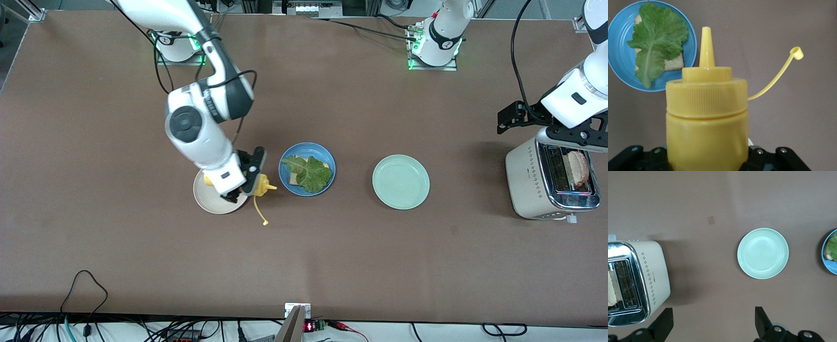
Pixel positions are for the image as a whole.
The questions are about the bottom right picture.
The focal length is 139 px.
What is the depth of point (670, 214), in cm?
53.8
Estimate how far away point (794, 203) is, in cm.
53.2
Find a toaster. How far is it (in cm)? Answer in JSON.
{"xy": [651, 274], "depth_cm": 43.4}
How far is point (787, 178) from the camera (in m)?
0.52
